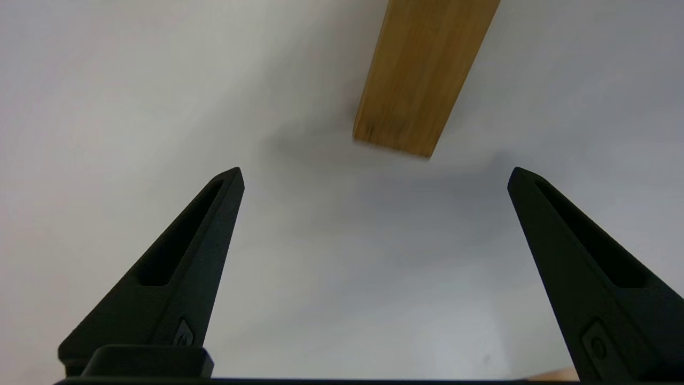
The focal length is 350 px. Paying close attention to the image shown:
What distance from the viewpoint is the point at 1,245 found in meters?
0.24

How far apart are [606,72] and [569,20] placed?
1.33 inches

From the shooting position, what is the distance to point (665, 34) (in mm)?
157

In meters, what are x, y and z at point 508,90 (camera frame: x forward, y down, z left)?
(0.171, -0.052, -0.083)

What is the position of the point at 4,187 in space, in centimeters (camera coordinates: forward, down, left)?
(21.7, -0.5, 21.4)

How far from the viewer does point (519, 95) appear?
17.2 cm

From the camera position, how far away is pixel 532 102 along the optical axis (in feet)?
0.57

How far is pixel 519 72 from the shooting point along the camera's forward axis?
0.17 m

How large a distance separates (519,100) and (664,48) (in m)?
0.07

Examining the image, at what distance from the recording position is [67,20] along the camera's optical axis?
0.546 ft

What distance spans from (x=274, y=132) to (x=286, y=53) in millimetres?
42

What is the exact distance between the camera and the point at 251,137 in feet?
0.62

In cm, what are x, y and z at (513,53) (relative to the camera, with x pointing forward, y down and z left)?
(16.3, -6.7, -8.1)

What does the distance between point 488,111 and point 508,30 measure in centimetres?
3.8

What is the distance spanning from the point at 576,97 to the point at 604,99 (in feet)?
0.05

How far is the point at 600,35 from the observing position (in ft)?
0.52

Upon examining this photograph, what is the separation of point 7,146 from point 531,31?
29.3 centimetres

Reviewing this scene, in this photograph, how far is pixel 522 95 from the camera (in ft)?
0.56
